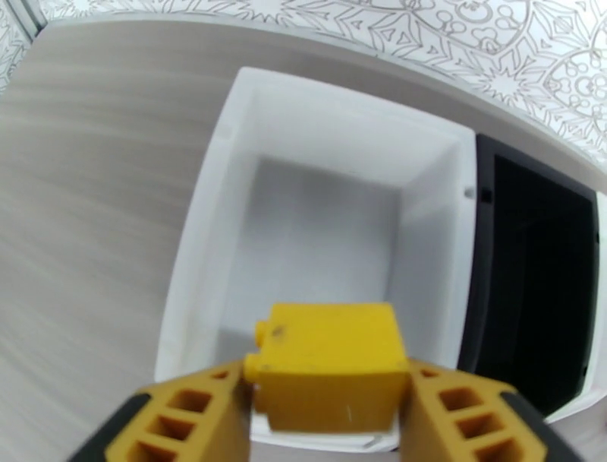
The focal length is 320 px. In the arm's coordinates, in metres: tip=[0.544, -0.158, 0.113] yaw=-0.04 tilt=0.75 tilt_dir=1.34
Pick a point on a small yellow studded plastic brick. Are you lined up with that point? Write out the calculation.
Small yellow studded plastic brick: pixel (329, 368)
Spot straight below the gripper: (325, 376)
Error right in the picture ≈ -0.003 m
Error up in the picture ≈ 0.007 m
Picture right, in the arm's axes = (cos(yaw), sin(yaw)) = (cos(-0.04), sin(-0.04)) = (0.999, -0.040)
Picture up, in the arm's axes = (-sin(yaw), cos(yaw)) = (0.040, 0.999)
Move = error right × picture right + error up × picture up = -0.003 × (0.999, -0.040) + 0.007 × (0.040, 0.999) = (-0.003, 0.007) m
Goal = tip + move = (0.544, -0.158) + (-0.003, 0.007) = (0.541, -0.151) m
Length of the move = √((-0.003)² + 0.007²) = 0.008 m
Lined up (within 0.02 m)? 0.008 < 0.02, so yes
